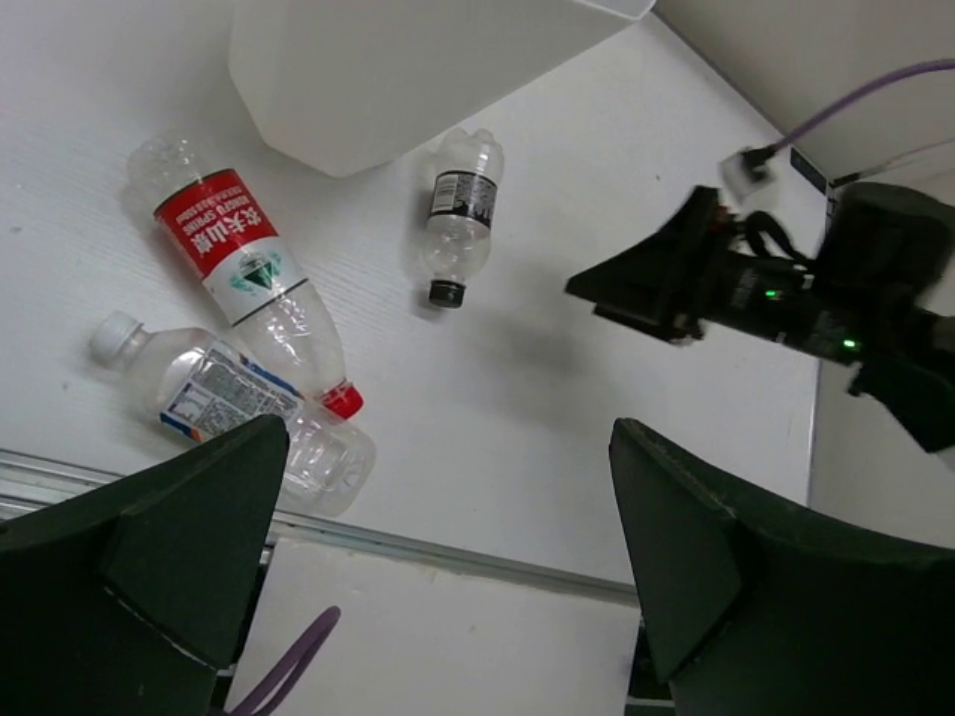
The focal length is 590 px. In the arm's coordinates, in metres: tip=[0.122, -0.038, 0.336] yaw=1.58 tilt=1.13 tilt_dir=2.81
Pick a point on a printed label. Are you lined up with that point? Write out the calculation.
Printed label: at (466, 194)
Where the gripper would land if lowered straight down: (202, 438)
Offset right in the image ≈ 0.186 m
Offset up in the image ≈ 0.205 m
Image right, in the arm's axes = (cos(yaw), sin(yaw)) = (cos(1.58), sin(1.58)) = (-0.009, 1.000)
Image up, in the arm's axes = (-sin(yaw), cos(yaw)) = (-1.000, -0.009)
Move = offset right * image right + offset up * image up = 0.186 * (-0.009, 1.000) + 0.205 * (-1.000, -0.009) = (-0.207, 0.184) m
Target = tip + move = (0.122, -0.038) + (-0.207, 0.184) = (-0.085, 0.146) m
Distance to move = sqrt((-0.207)^2 + 0.184^2) = 0.277 m
Lined up (within 0.02 m)? 0.277 >= 0.02, so no
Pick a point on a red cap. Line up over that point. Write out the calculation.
Red cap: at (343, 399)
Where the gripper would land if lowered straight down: (202, 438)
Offset right in the image ≈ 0.090 m
Offset up in the image ≈ 0.029 m
Image right, in the arm's axes = (cos(yaw), sin(yaw)) = (cos(1.58), sin(1.58)) = (-0.009, 1.000)
Image up, in the arm's axes = (-sin(yaw), cos(yaw)) = (-1.000, -0.009)
Move = offset right * image right + offset up * image up = 0.090 * (-0.009, 1.000) + 0.029 * (-1.000, -0.009) = (-0.030, 0.090) m
Target = tip + move = (0.122, -0.038) + (-0.030, 0.090) = (0.092, 0.052) m
Distance to move = sqrt((-0.030)^2 + 0.090^2) = 0.095 m
Lined up before the move (within 0.02 m)? 0.095 >= 0.02, so no
